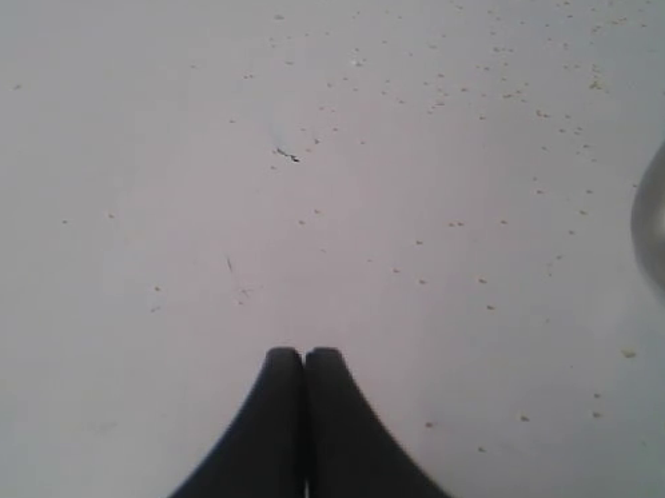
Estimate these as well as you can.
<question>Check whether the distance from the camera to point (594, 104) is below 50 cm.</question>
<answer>yes</answer>
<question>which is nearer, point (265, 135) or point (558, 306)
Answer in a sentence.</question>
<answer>Point (558, 306) is nearer the lens.</answer>
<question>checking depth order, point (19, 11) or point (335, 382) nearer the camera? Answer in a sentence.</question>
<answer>That would be point (335, 382).</answer>
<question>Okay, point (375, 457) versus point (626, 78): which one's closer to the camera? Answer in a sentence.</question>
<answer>Point (375, 457) is nearer.</answer>
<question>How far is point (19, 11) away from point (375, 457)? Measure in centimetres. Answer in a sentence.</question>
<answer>That's roughly 40.6 cm.</answer>
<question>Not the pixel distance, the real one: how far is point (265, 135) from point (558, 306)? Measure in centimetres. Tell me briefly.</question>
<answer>Roughly 15.7 cm.</answer>
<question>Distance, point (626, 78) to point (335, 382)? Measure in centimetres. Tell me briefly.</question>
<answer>Somewhere around 31.6 cm.</answer>
